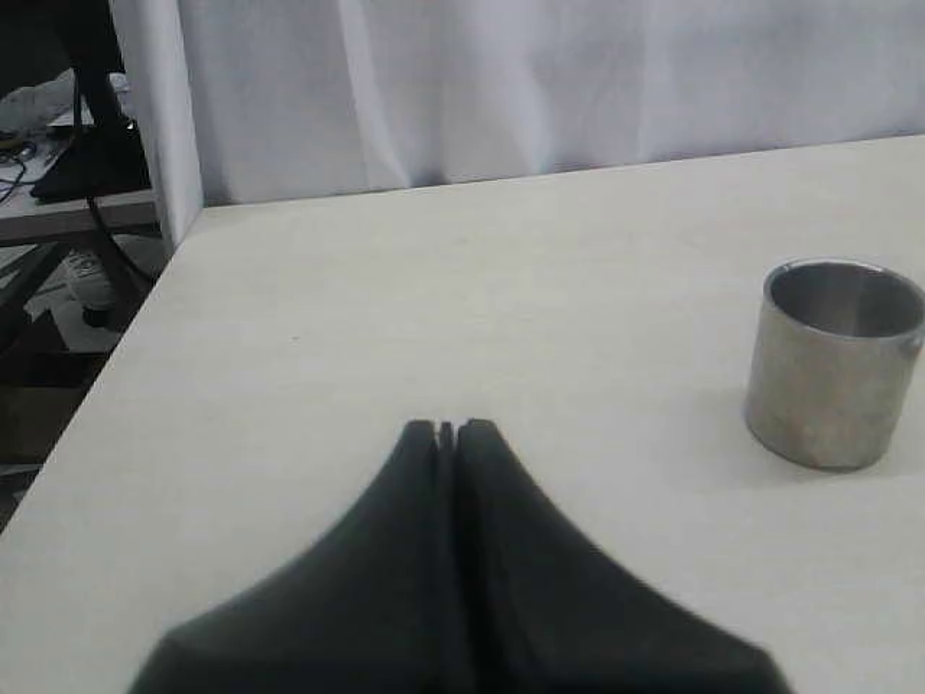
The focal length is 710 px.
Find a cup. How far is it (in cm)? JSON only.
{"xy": [843, 321], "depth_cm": 36.6}
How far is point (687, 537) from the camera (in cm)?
32.3
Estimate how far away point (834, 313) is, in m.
0.367
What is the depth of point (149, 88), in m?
0.599
